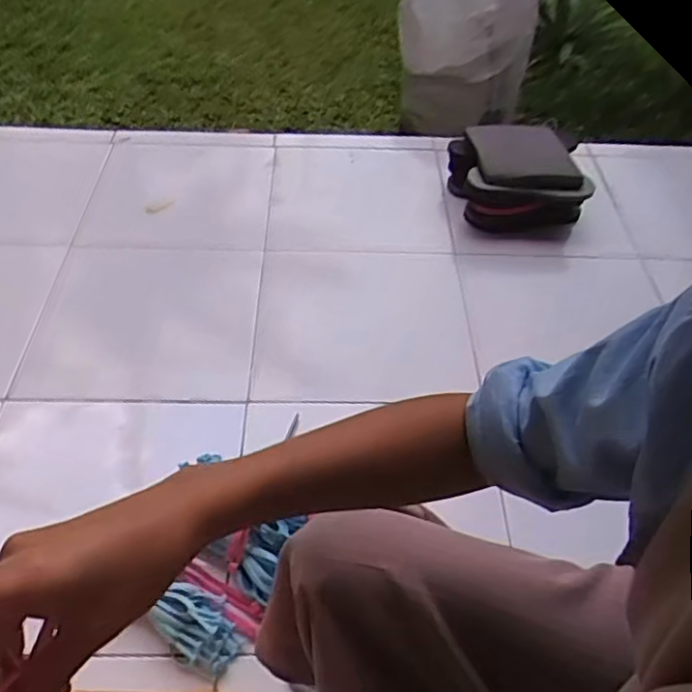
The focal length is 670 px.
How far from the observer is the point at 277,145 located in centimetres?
152.2

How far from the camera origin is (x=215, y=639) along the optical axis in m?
0.807

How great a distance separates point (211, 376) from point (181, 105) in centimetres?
85.1

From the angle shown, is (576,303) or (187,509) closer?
(187,509)

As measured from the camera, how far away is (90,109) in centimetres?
206.2

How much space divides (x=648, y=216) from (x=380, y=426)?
1.526m

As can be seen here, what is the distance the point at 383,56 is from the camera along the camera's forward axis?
2.208 meters

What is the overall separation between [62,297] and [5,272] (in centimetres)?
19.5

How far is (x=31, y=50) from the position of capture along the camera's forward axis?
7.315 ft

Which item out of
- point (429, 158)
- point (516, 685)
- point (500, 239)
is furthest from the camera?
point (429, 158)

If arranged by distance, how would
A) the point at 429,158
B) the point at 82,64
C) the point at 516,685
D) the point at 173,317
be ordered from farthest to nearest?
the point at 82,64
the point at 173,317
the point at 429,158
the point at 516,685

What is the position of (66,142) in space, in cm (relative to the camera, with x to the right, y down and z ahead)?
(-64.1, -46.6, 152.5)

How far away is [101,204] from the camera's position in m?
1.724

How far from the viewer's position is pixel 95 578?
11.11 inches

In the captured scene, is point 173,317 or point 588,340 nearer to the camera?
point 588,340

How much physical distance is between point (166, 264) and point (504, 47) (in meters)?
0.954

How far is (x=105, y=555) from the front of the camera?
0.940 feet

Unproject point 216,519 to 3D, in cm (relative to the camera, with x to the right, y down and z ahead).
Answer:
(-6.2, 8.3, 32.0)

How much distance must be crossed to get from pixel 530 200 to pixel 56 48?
1.811 metres

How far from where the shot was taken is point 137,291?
61.05 inches

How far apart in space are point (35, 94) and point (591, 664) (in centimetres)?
215.2

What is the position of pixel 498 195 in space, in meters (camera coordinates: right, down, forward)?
(0.298, -0.294, 1.303)

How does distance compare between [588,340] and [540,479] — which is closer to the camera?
[540,479]
